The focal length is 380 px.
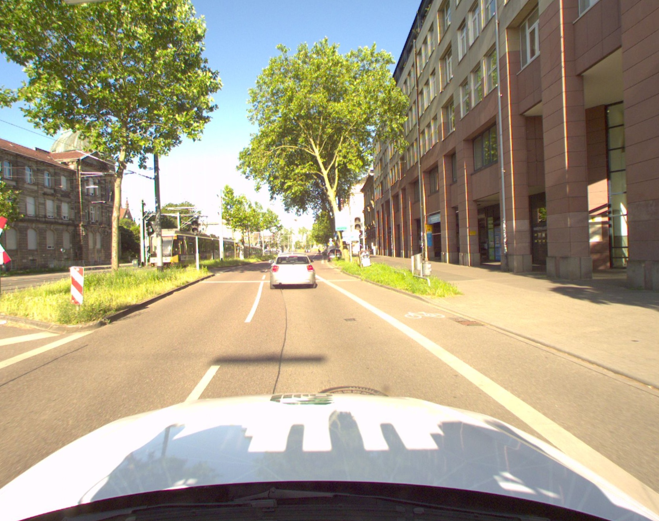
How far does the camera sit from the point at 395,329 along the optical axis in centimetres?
749

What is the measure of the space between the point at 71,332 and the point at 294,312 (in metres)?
4.75

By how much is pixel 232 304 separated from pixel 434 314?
17.6ft

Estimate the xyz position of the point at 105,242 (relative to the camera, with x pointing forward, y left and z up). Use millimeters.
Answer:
(64835, 39975, 3121)

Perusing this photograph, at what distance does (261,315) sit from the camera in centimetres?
890

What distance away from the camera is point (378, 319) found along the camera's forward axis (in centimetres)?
831

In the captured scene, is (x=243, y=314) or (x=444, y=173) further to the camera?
(x=444, y=173)

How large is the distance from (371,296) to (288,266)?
130 inches

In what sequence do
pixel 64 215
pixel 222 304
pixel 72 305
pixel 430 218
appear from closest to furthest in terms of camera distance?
pixel 72 305
pixel 222 304
pixel 430 218
pixel 64 215

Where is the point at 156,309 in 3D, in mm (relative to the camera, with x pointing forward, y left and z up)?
(9742, 4579, -1283)

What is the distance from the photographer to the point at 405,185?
39.0 m

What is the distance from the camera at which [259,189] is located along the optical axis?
3140 cm

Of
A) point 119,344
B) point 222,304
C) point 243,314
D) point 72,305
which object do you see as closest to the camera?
point 119,344

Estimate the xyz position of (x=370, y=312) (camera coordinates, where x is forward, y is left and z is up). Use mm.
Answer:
(9341, -980, -1233)

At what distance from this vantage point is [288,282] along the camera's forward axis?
13.7 metres

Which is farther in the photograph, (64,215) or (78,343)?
(64,215)

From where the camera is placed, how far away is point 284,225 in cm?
6934

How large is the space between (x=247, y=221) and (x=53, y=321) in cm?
4210

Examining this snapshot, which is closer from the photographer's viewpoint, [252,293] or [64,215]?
[252,293]

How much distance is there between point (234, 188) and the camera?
4099cm

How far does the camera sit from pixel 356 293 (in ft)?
42.4

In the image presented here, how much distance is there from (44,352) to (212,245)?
126ft

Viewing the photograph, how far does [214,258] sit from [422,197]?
20.0m
